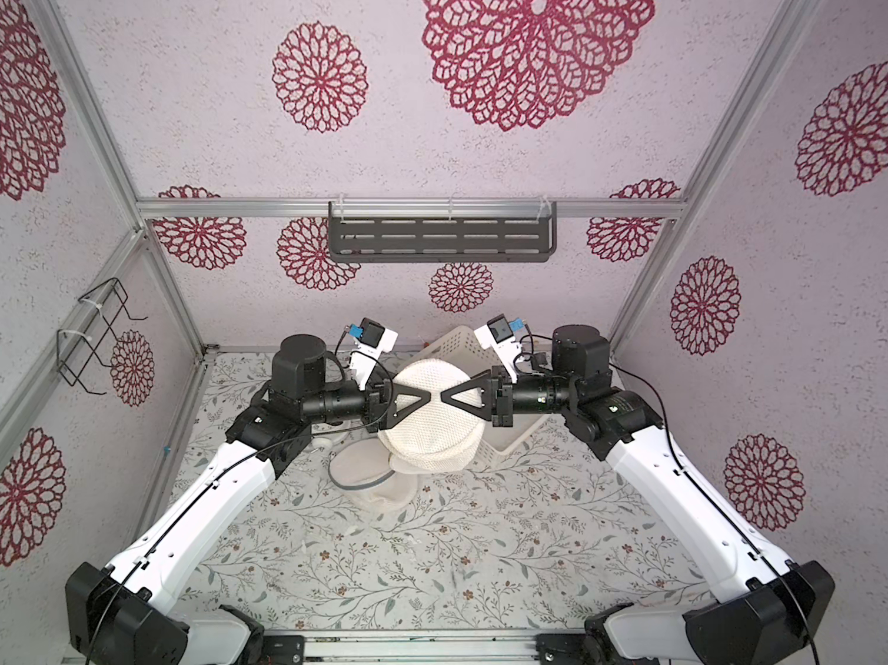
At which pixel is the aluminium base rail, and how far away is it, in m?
(472, 664), 0.756 m
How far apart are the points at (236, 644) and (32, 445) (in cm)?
45.1
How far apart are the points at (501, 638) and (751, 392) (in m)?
0.649
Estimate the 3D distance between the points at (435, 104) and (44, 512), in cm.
99.0
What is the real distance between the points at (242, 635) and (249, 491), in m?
0.280
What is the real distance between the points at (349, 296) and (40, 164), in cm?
65.5
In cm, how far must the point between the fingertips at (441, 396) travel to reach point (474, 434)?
7.5
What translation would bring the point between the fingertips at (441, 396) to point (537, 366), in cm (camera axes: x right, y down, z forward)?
12.4, -4.1, -5.6
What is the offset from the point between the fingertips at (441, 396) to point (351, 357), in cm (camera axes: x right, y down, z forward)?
-13.1, -5.4, -6.1
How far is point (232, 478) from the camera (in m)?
0.481
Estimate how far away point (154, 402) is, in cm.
105.7
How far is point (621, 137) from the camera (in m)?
0.869
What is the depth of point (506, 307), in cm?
120.1
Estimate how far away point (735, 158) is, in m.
0.847
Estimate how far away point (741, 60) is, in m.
0.766
